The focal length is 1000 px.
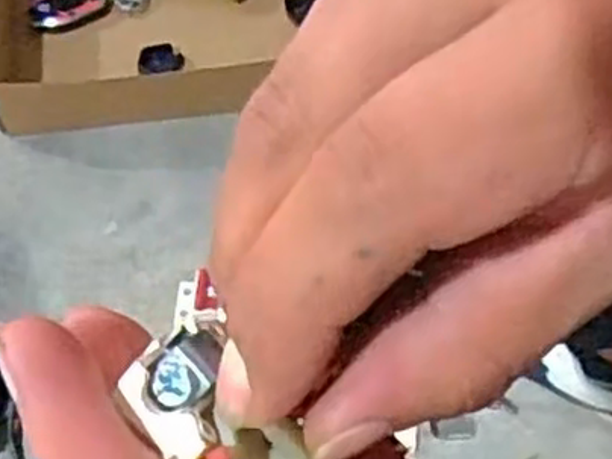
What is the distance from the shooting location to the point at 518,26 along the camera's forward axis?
0.130 metres

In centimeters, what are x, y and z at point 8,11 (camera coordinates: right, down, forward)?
(-27.3, -20.0, 90.9)

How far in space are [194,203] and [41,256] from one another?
0.134 meters

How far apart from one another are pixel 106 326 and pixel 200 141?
71.7cm

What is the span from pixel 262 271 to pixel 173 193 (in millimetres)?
720

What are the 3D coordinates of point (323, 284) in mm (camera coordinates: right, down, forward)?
(2, 7, 136)

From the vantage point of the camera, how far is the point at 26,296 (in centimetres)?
81.2

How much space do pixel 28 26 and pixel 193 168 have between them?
0.214 m

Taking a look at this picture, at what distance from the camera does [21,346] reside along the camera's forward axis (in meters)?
0.153

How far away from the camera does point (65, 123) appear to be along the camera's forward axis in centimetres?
87.2

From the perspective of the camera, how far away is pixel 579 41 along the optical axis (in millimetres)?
124

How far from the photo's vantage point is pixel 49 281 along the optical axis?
2.684ft

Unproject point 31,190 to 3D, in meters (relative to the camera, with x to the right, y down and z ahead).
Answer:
(-0.239, -0.034, 0.864)

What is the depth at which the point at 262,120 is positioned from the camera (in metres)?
0.144

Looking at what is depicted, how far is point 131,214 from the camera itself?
0.846 m

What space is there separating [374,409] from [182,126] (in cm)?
75.2

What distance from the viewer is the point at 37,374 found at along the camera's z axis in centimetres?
15.2

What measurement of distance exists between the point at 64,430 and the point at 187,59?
80.4 cm
